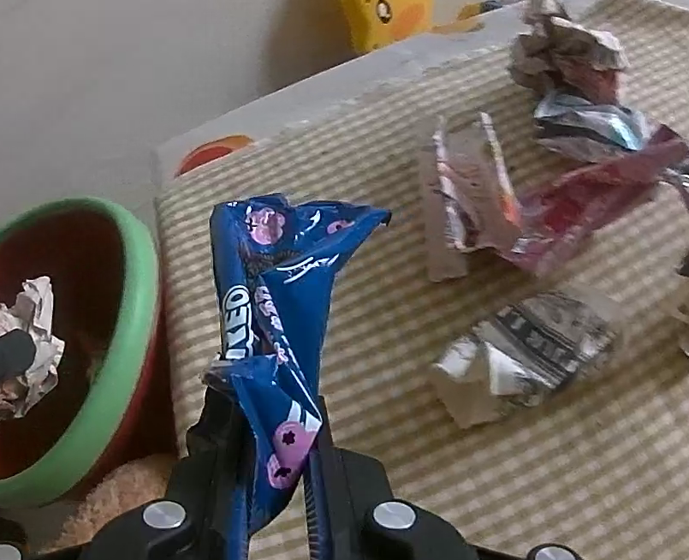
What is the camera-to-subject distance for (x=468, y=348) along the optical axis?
0.248 metres

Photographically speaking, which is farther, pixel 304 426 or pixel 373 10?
pixel 373 10

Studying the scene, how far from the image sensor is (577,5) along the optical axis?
0.391 metres

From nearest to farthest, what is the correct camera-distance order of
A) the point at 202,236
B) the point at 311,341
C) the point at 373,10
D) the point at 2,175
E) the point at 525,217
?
the point at 311,341 < the point at 525,217 < the point at 202,236 < the point at 2,175 < the point at 373,10

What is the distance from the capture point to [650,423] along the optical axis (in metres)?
0.228

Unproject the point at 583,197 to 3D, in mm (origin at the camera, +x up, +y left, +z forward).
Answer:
(45, -133, 268)

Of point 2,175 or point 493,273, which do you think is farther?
point 2,175

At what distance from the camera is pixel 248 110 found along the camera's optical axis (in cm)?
41.4

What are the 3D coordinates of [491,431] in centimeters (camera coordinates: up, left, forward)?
(-7.4, -7.5, 24.8)

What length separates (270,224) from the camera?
0.127 m

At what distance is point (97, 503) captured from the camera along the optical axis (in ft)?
0.860

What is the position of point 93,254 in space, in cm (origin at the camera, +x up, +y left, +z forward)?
(2.2, 21.2, 41.1)

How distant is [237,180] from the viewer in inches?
14.68

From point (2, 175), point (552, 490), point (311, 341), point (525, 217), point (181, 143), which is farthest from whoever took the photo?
point (2, 175)

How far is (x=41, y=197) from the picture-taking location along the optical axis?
565mm

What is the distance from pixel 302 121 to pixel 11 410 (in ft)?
0.945

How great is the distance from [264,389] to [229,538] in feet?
0.099

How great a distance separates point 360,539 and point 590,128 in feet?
0.928

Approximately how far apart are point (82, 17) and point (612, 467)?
62.3 cm

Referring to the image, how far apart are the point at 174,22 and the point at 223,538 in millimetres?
635

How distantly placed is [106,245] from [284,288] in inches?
13.21

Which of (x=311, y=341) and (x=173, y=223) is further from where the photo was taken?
(x=173, y=223)

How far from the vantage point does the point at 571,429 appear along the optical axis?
0.239 meters
